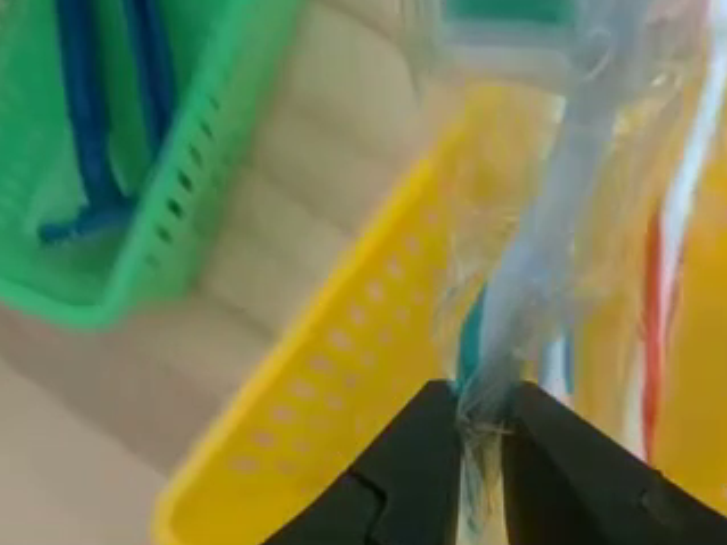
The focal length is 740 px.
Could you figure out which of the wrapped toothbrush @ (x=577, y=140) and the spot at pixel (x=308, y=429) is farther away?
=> the spot at pixel (x=308, y=429)
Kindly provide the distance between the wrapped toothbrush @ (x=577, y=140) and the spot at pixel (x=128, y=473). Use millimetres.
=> 158 millimetres
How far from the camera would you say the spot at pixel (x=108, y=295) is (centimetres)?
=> 16.5 centimetres
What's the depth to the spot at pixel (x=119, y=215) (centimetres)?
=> 21.3 centimetres
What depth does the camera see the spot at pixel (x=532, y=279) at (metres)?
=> 0.133 metres
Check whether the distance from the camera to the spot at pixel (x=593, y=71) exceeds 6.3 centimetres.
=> yes
